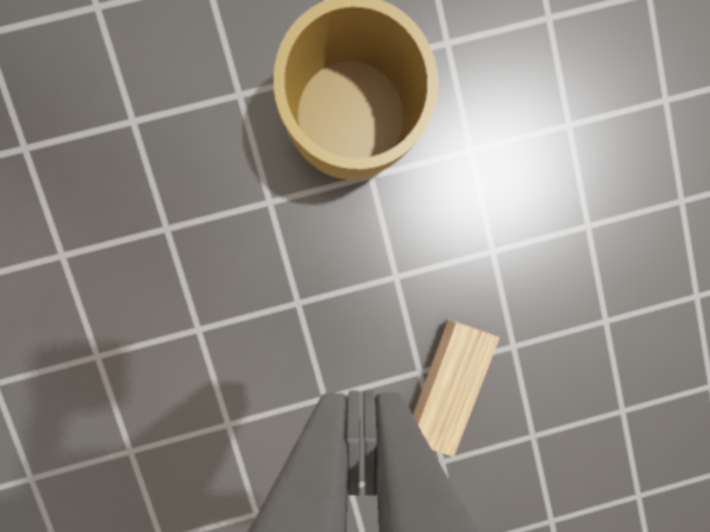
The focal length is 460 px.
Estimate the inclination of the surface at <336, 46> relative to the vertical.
about 5°
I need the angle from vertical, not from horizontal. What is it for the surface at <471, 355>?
about 90°
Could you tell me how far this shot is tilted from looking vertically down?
about 4°
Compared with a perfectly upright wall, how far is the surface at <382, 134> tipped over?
about 90°
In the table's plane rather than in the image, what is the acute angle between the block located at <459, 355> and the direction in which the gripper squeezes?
about 70°
